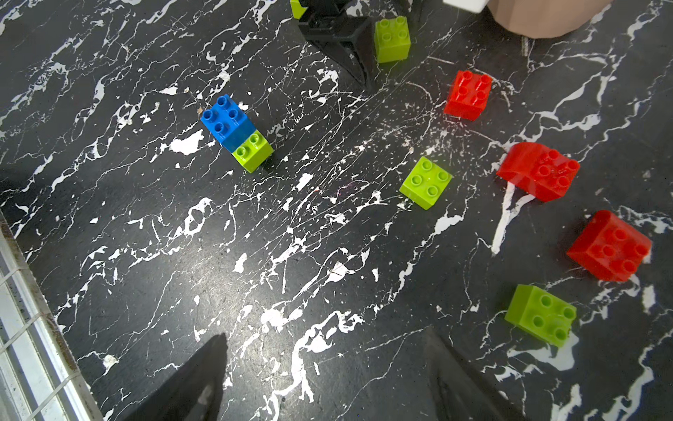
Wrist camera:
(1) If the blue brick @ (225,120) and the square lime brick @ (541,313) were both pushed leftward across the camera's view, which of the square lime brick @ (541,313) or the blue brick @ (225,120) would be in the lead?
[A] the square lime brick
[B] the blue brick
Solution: [B] the blue brick
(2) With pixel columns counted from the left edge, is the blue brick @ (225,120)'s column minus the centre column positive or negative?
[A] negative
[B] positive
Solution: [A] negative
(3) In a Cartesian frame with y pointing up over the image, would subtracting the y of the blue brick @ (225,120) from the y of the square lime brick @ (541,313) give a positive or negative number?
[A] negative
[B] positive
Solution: [A] negative
